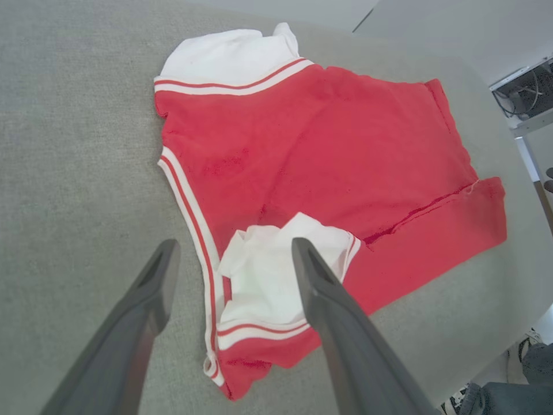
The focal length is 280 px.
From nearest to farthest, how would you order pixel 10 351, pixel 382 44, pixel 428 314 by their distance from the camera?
pixel 10 351 < pixel 428 314 < pixel 382 44

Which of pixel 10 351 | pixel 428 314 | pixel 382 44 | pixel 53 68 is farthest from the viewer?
pixel 382 44

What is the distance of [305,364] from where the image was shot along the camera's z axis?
0.240m

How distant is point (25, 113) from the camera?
182 millimetres

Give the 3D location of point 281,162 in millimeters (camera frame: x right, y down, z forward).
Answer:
(5, -41, 258)

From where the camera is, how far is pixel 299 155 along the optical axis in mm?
278

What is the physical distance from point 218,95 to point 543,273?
0.587m

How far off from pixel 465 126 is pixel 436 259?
0.871 feet

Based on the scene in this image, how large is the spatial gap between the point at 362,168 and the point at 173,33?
0.243 meters

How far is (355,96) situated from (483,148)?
11.35 inches

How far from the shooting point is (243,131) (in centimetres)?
25.2

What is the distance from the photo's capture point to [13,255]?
0.521 ft

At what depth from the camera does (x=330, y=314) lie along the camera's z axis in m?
0.073

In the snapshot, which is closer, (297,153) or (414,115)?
(297,153)

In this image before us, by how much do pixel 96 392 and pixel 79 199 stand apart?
171mm

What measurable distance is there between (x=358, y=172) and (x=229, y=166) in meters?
0.151

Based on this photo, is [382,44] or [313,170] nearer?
[313,170]

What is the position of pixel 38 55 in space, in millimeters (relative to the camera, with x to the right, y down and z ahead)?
(-193, -124, 199)

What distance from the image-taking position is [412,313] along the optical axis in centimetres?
31.6

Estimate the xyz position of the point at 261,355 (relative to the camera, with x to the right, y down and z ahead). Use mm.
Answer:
(-10, 105, 202)

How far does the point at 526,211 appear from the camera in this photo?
0.516 meters

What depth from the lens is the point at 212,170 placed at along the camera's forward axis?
0.743 ft
